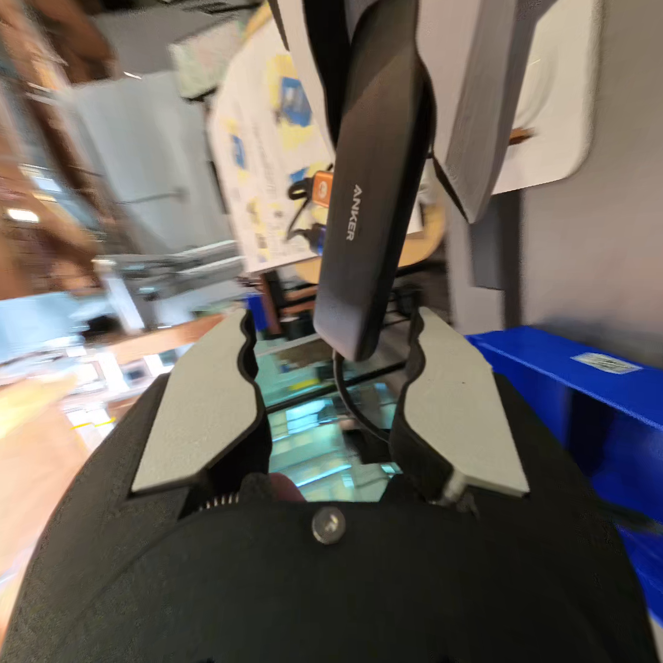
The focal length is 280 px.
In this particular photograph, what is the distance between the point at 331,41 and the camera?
0.097m

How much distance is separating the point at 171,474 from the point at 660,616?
470 millimetres

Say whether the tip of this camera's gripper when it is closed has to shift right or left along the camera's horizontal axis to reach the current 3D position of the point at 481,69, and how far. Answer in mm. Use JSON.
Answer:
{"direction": "right", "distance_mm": 34}

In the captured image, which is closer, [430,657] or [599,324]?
[430,657]

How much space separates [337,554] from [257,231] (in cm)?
52.3

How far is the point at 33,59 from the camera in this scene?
2920mm

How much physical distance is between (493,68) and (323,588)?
0.355 ft

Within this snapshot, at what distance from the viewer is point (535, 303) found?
413 millimetres

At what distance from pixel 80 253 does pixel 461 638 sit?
454.3cm

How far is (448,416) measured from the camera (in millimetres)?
73

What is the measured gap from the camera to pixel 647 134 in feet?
0.819

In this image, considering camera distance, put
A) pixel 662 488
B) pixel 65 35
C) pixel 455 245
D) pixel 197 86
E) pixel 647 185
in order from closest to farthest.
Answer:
pixel 647 185 < pixel 662 488 < pixel 455 245 < pixel 197 86 < pixel 65 35

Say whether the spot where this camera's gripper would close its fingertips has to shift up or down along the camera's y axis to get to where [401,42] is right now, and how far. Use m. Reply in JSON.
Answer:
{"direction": "up", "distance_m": 0.073}

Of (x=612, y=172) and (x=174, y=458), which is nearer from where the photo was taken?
(x=174, y=458)

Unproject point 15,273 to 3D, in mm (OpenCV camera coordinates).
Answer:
(-2571, -473, 2262)

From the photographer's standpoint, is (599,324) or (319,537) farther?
(599,324)

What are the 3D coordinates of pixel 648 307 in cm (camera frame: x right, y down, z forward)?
(32.5, -2.5, 28.5)

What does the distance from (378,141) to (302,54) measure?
4.7 centimetres

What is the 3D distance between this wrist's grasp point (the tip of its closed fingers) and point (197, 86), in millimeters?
1526

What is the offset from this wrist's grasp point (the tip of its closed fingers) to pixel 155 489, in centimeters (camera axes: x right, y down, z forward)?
(-3.7, 4.4, -8.5)

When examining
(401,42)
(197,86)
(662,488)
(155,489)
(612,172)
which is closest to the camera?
(155,489)

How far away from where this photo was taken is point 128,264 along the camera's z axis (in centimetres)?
281.2

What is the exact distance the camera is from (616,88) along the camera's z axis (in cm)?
25.9

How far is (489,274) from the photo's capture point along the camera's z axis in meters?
0.484

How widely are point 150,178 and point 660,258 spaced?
496.3cm

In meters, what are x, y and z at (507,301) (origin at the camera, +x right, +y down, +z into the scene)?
(0.293, -0.050, 0.463)

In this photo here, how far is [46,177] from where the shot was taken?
237.1cm
